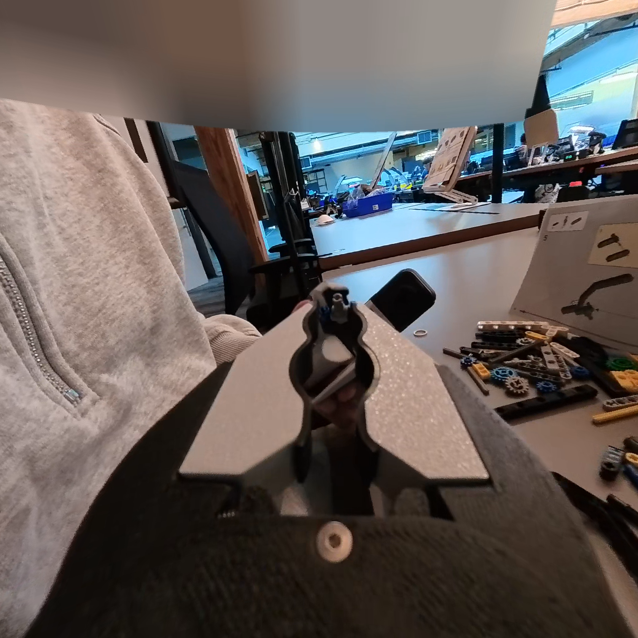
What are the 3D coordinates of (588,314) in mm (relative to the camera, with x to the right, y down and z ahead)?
(262, -4, 282)

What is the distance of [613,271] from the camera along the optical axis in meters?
0.264

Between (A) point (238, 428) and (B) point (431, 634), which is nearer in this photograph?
(B) point (431, 634)

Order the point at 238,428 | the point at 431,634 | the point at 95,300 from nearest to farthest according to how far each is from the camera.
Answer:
1. the point at 431,634
2. the point at 238,428
3. the point at 95,300

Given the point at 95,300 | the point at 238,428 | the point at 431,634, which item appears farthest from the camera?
the point at 95,300

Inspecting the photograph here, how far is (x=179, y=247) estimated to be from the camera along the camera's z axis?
278 millimetres

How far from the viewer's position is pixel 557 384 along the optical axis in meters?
0.235

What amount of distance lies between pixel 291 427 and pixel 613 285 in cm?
33.6

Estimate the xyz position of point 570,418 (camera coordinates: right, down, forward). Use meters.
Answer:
(0.182, 0.072, 0.208)

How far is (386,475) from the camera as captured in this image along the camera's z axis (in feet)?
0.226

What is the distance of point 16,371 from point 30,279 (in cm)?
4.4

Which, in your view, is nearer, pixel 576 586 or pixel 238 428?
pixel 576 586

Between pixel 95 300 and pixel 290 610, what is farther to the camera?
pixel 95 300

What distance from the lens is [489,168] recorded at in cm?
438.9

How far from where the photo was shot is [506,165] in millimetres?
4150

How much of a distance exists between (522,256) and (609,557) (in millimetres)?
570

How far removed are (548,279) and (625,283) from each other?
0.083 meters

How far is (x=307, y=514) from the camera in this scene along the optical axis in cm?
18.9

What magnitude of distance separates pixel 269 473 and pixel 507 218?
996mm

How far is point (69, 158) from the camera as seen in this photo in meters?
0.194

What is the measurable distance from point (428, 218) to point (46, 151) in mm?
1208

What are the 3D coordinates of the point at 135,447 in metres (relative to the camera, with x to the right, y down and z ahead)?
(-0.041, 0.029, 0.071)

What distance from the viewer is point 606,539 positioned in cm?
13.8
